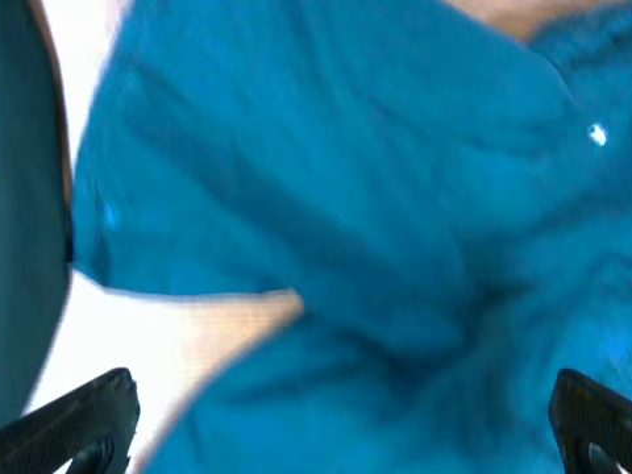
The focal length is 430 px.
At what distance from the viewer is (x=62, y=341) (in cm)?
28.1

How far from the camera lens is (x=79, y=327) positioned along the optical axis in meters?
0.282

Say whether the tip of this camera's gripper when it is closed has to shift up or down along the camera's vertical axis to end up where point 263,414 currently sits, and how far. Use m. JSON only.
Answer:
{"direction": "down", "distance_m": 0.095}

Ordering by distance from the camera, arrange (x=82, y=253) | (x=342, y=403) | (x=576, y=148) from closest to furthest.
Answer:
(x=82, y=253) < (x=342, y=403) < (x=576, y=148)

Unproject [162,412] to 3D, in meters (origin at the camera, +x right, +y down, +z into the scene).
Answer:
(-0.105, 0.122, 0.302)

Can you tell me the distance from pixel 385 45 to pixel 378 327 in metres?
0.208

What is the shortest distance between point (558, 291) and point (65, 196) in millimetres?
380

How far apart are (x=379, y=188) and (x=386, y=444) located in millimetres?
201

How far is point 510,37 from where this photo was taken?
32.1 cm

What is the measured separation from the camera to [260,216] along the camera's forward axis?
29.8cm

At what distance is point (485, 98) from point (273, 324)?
23.6 cm

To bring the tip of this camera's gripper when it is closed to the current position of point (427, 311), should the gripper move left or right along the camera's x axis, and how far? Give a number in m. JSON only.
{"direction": "right", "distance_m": 0.083}

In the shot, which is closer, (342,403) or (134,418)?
(134,418)

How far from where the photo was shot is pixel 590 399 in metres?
0.076

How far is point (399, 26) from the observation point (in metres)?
0.301

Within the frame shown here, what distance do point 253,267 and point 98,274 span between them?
97mm

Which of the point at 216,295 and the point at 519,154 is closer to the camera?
the point at 216,295

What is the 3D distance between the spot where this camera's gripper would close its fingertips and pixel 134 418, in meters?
0.048

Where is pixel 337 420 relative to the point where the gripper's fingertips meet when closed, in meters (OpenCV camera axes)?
(0.011, 0.106, 0.229)

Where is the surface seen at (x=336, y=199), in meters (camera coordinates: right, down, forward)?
(0.015, -0.027, 0.308)

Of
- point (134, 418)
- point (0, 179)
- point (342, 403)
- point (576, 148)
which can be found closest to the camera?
point (134, 418)

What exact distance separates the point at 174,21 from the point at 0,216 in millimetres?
152

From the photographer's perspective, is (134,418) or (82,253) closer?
(134,418)

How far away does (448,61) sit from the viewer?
31.3 centimetres

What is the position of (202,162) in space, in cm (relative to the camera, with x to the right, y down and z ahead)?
(-7.4, -4.8, 28.5)

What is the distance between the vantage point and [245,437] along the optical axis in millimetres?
313

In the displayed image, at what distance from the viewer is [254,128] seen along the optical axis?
0.289 m
